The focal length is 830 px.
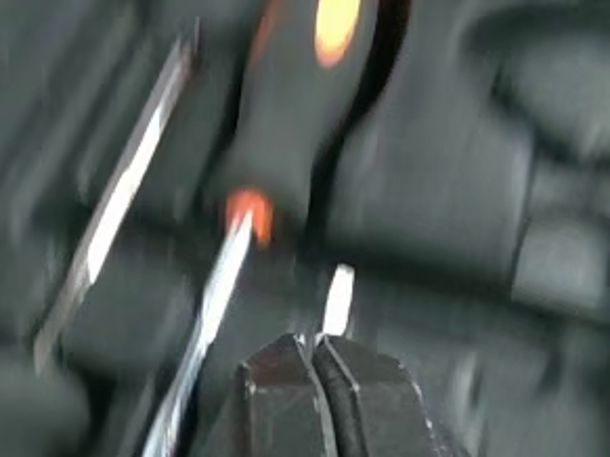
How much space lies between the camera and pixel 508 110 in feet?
0.571

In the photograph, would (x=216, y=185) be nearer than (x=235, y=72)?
Yes

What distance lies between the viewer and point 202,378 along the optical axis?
123 millimetres

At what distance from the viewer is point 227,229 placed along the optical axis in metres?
0.145

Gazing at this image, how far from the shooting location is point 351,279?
0.493 feet

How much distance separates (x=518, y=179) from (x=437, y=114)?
0.067 feet

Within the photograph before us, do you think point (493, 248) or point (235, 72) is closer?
point (493, 248)

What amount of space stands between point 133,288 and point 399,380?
0.065m

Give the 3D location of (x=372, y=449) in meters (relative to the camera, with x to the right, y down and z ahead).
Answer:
(0.005, 0.018, 0.066)

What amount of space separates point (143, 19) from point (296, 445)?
0.441 ft

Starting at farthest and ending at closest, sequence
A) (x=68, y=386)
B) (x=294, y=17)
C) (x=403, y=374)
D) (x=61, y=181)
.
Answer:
1. (x=294, y=17)
2. (x=61, y=181)
3. (x=68, y=386)
4. (x=403, y=374)

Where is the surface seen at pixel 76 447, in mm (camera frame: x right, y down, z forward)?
(-32, 31, 113)

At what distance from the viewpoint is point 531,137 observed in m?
0.167

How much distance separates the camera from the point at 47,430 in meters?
0.110

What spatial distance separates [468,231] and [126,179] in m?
0.061

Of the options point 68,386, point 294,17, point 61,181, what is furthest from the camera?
point 294,17

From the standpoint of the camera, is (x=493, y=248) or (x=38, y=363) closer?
(x=38, y=363)

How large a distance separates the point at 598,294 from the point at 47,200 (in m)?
0.098

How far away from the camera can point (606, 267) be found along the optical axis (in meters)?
0.153

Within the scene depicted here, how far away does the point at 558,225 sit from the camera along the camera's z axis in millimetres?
157

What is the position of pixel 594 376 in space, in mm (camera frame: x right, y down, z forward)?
(50, 26, 147)

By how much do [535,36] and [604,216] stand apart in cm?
5.1

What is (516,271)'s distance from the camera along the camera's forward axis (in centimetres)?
15.0
